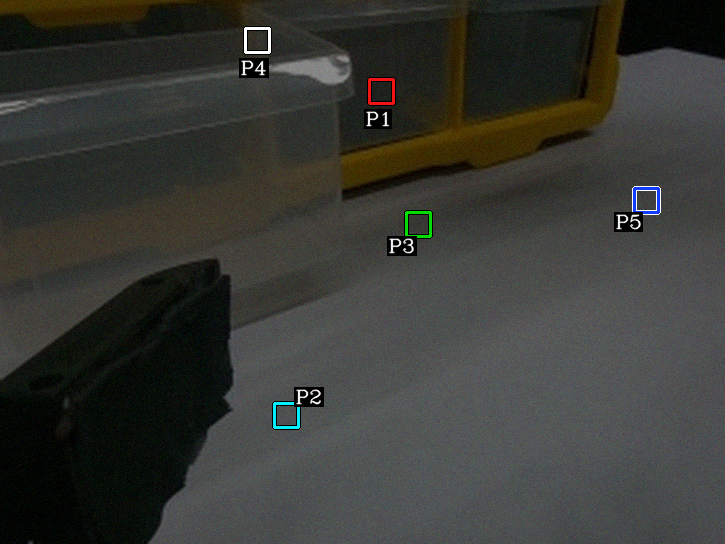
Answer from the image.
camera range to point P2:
7 in
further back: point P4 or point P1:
point P1
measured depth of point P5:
12 in
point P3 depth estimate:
12 in
